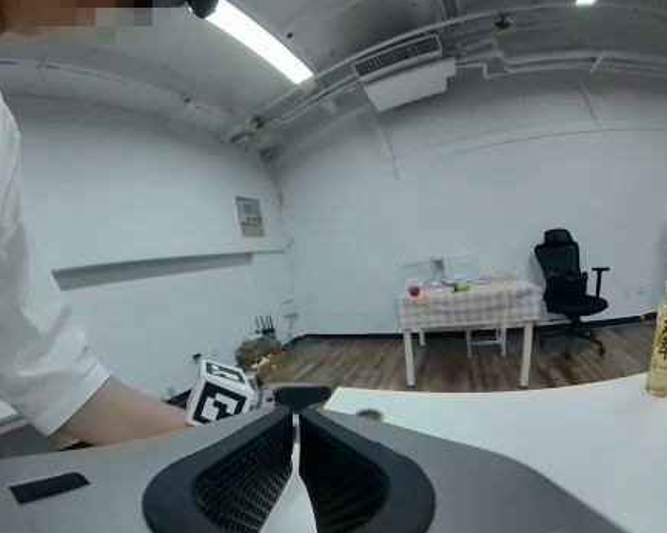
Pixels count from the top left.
By what amount is pixel column 325, row 233 deeper than pixel column 462, row 333? [metres] Digits only. 0.65
By what amount is pixel column 216, row 105 deeper than pixel column 97, row 211? [metres] Digits only. 0.80
By what amount is pixel column 199, row 321 deeper than pixel column 82, row 222? [metres] Digits only. 0.91
Pixel column 296, row 379 — depth? [metres] Digits only. 2.19
How far would I have to move to get from pixel column 325, row 233 to pixel column 82, row 222 in a straight line? [metres] Digits only. 2.73
For the log: distance between pixel column 199, row 321 and pixel column 97, row 211? [metres] Digits only. 1.43
